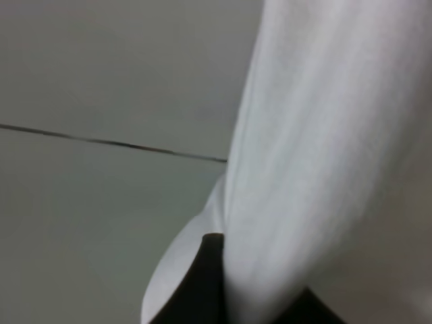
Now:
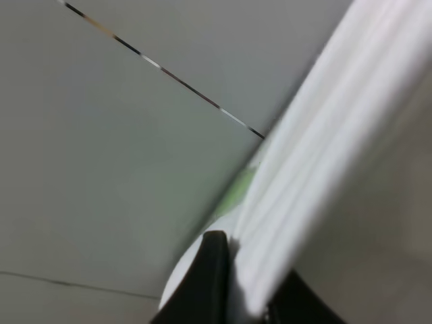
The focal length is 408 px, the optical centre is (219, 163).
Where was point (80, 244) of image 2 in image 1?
out of view
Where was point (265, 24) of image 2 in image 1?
[156, 39]
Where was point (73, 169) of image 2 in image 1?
out of view
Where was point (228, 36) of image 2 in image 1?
[116, 68]
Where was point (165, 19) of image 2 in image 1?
[26, 78]
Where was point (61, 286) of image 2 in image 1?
out of view
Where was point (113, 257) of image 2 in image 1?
out of view
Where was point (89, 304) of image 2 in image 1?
out of view
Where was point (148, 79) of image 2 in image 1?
[36, 156]
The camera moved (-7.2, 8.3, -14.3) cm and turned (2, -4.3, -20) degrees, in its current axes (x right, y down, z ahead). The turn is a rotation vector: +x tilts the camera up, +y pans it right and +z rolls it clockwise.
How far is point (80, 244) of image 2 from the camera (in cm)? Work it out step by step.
In image 1: out of view, so can't triangulate
Estimated depth ≈ 81.5 cm
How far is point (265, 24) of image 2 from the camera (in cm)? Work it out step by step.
In image 1: (156, 39)
Lens distortion: small
Without the rotation = (156, 39) rotated by (-2, 4.3, 20) degrees = (230, 46)
Shift in x = 230 − 265 = -35 px
Pixels from centre = 230 − 219 = 11 px
Depth = (focal length × move right − pixels from centre × move ahead) ÷ shift = (408 × (-7.2) − 11 × (-14.3)) ÷ (-35) = (-2937.6 − (-157.3)) ÷ (-35) = -2780.3 ÷ (-35) = 79.4 cm
